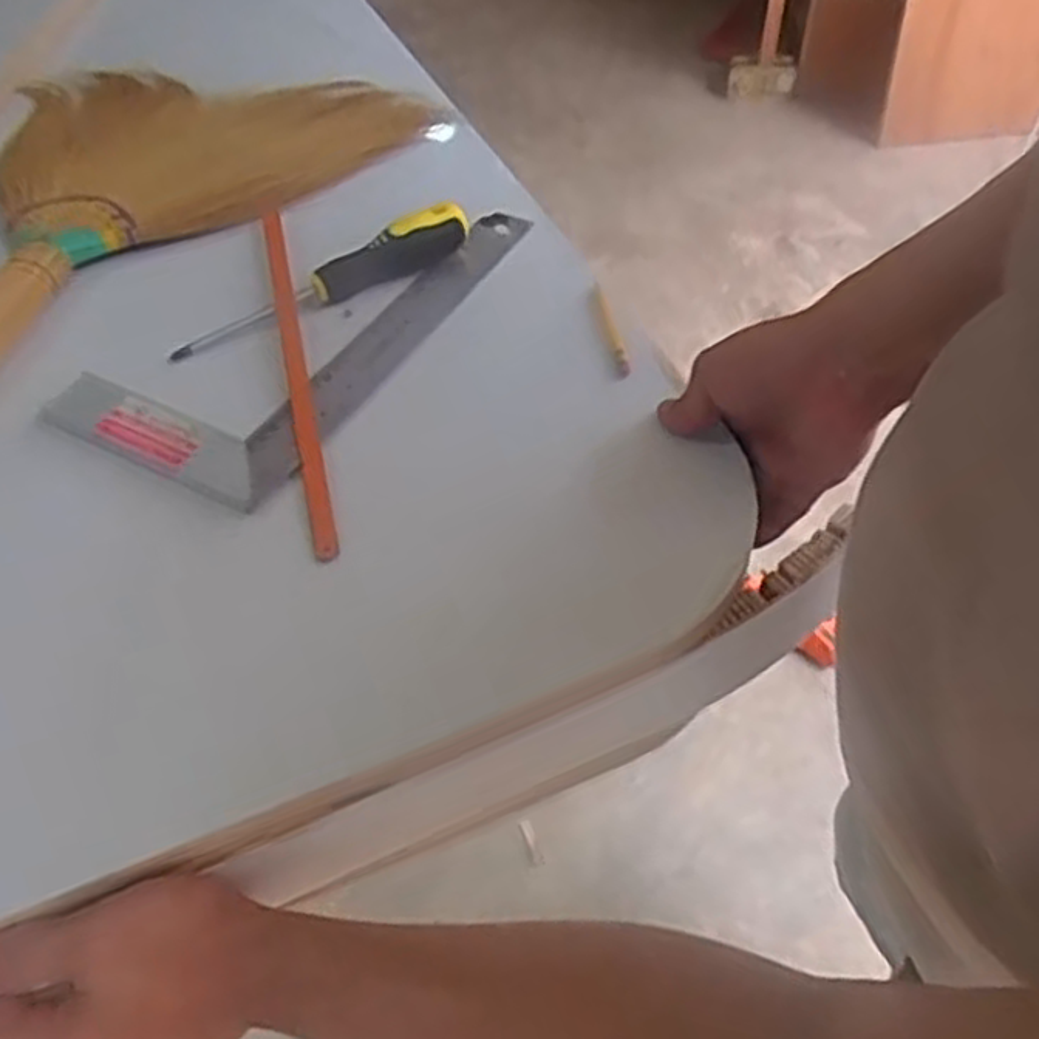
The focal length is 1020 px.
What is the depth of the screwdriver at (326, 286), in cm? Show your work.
Edge pixels: (173, 363), (458, 204)
True size across the line of sight ≈ 20.4 cm
Apparent size = √((458 − 173)² + (363 − 204)²) = 326 px
Depth = focal length × true size ÷ apparent size = 1020 × 20.4 ÷ 326 = 63.8 cm
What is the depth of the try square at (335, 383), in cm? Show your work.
Edge pixels: (41, 415), (530, 220)
True size across the line of sight ≈ 32.9 cm
Apparent size = √((530 − 41)² + (415 − 220)²) = 526 px
Depth = focal length × true size ÷ apparent size = 1020 × 32.9 ÷ 526 = 63.8 cm
